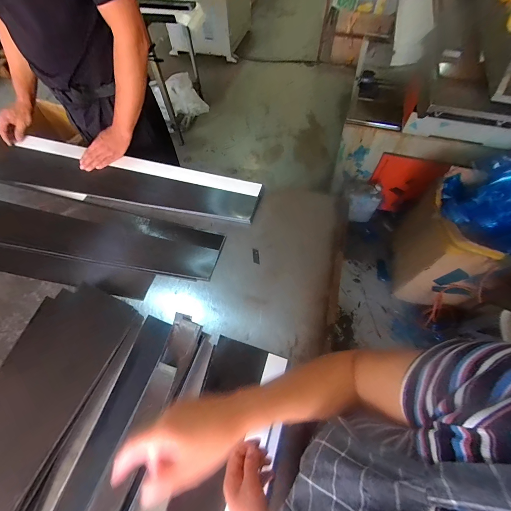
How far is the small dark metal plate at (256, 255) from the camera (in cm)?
68.2
